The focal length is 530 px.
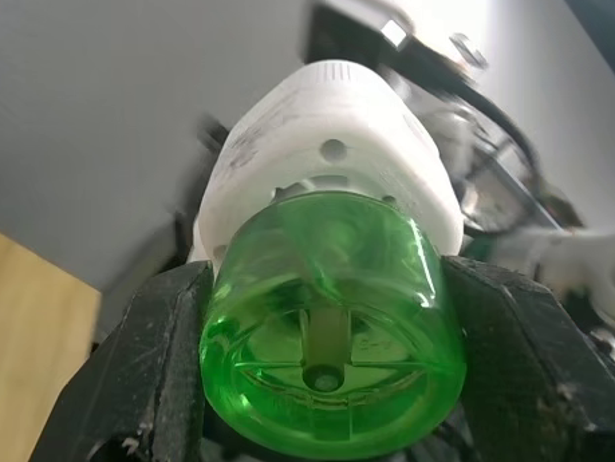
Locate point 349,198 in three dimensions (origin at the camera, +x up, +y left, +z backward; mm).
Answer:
(6, -8, -99)

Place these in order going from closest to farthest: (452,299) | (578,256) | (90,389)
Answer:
(90,389) < (452,299) < (578,256)

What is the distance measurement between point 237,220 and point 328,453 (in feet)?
0.168

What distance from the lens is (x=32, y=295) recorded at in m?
0.494

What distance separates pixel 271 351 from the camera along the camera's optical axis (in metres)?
0.088

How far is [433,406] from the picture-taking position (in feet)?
0.290

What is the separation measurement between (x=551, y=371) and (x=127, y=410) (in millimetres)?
50

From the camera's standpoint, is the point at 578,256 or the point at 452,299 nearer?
the point at 452,299

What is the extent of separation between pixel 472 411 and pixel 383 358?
16 millimetres

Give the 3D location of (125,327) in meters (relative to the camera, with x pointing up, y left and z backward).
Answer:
(-0.013, 0.026, -0.073)

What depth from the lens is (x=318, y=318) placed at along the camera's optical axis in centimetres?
8.3

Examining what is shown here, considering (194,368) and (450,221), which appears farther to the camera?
(450,221)

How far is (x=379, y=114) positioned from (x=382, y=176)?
0.013 m

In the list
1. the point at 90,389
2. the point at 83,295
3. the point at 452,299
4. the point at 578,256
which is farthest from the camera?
the point at 83,295

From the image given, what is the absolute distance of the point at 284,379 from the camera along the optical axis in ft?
0.299

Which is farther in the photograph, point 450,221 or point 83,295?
point 83,295

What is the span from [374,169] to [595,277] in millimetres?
216

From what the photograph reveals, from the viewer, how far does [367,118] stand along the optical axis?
0.361 ft

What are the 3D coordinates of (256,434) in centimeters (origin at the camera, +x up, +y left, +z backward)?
(-3.6, 0.9, -9.3)

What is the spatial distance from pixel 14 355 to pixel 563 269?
0.406 metres

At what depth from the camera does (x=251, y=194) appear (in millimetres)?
114

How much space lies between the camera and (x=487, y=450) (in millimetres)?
79

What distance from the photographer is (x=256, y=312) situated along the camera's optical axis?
82mm
